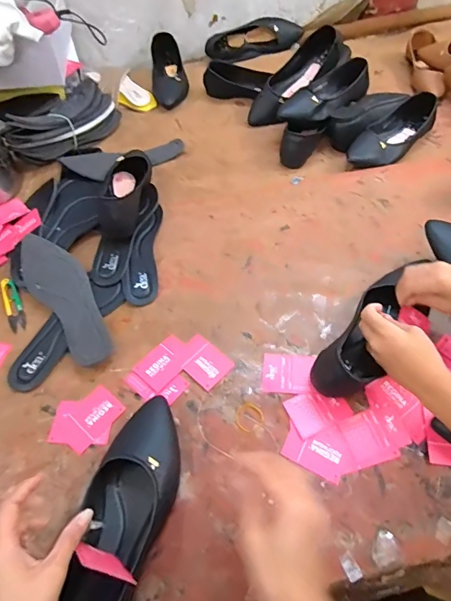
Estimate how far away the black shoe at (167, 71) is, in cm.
102.4
